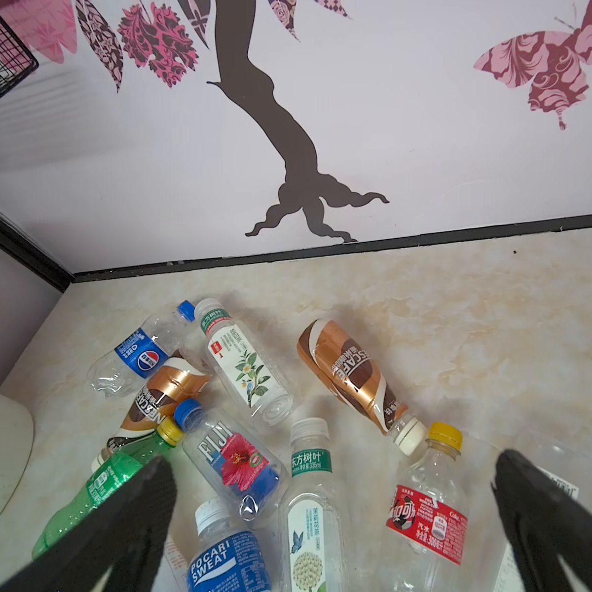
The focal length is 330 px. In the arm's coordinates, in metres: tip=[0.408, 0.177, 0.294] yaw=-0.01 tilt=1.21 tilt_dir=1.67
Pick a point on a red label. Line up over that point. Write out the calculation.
Red label: pixel (430, 523)
Where the gripper would land: (409, 550)
Error right in the picture: about 0.019 m
Error up in the picture: about 0.015 m
Picture right, in the arm's axes = (cos(yaw), sin(yaw)) = (cos(-0.01), sin(-0.01)) = (1.000, -0.010)
Picture up, in the arm's axes = (-sin(yaw), cos(yaw)) = (0.010, 1.000)
Move = error right * picture right + error up * picture up = 0.019 * (1.000, -0.010) + 0.015 * (0.010, 1.000) = (0.019, 0.015) m
New position = tip + move = (0.408, 0.177) + (0.019, 0.015) = (0.427, 0.192) m
Distance to move = sqrt(0.019^2 + 0.015^2) = 0.024 m
Lined up before the move (within 0.02 m)? 0.024 >= 0.02, so no
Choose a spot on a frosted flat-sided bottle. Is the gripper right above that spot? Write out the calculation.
Frosted flat-sided bottle: pixel (249, 373)
Where the gripper would land: (409, 550)
Error right in the picture: about -0.156 m
Error up in the picture: about 0.155 m
Picture right, in the arm's axes = (cos(yaw), sin(yaw)) = (cos(-0.01), sin(-0.01)) = (1.000, -0.010)
Picture up, in the arm's axes = (-sin(yaw), cos(yaw)) = (0.010, 1.000)
Move = error right * picture right + error up * picture up = -0.156 * (1.000, -0.010) + 0.155 * (0.010, 1.000) = (-0.154, 0.157) m
New position = tip + move = (0.408, 0.177) + (-0.154, 0.157) = (0.254, 0.334) m
Distance to move = sqrt((-0.154)^2 + 0.157^2) = 0.220 m
Lined up (within 0.02 m)? 0.220 >= 0.02, so no
